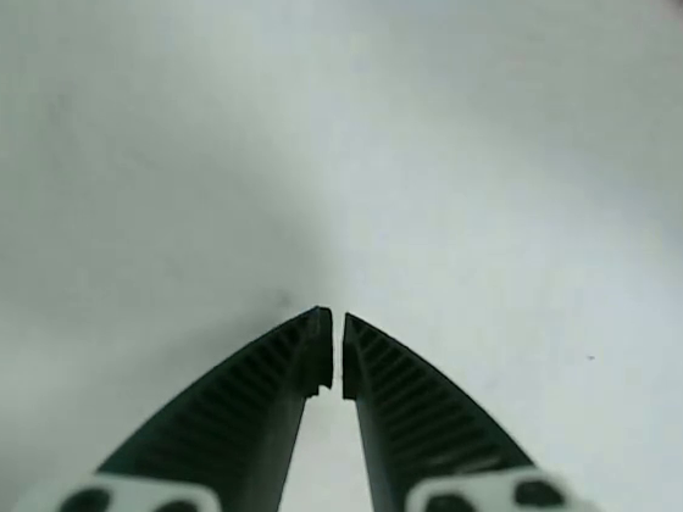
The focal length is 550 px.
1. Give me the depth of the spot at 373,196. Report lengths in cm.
13.6 centimetres
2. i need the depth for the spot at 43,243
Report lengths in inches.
5.1 inches
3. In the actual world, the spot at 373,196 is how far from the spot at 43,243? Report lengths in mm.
77 millimetres
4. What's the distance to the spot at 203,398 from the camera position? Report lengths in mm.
99 millimetres
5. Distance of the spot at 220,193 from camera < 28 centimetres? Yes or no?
yes
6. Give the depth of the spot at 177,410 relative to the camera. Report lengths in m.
0.096 metres
